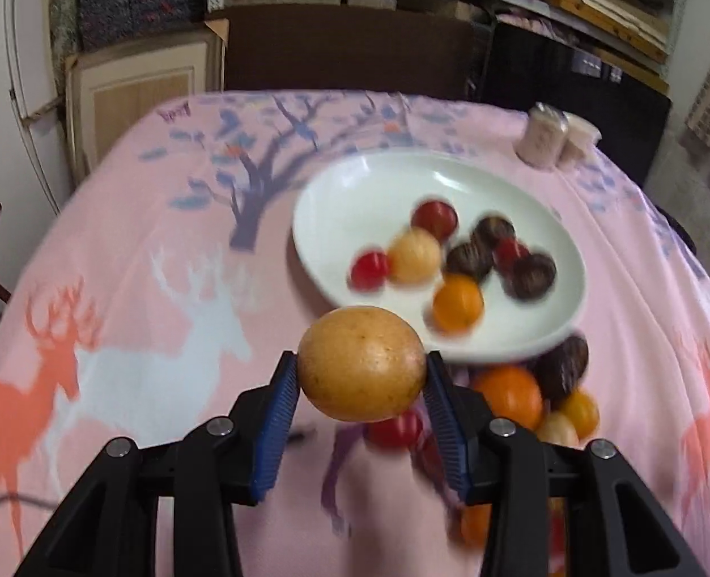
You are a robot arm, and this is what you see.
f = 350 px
(1) Which of the two, the spot at <435, 566> or the spot at <467, 298>, is further from the camera?
Solution: the spot at <467, 298>
(2) i need the depth for the spot at <500, 130>
Give it in centimetres.
Solution: 53.5 cm
(3) Can you tell if the spot at <561, 177> is more than 100 cm away from the camera?
Solution: no
(4) Okay, the spot at <72, 276> versus the spot at <517, 107>: which one's closer to the camera?
Solution: the spot at <72, 276>
(5) The spot at <188, 267> — depth? Give it in centimetres.
Solution: 25.8 cm
(6) Estimate, in the real 3D scene, the distance from the spot at <517, 107> to the spot at <467, 298>. Give it in centimetres.
Solution: 111.1 cm
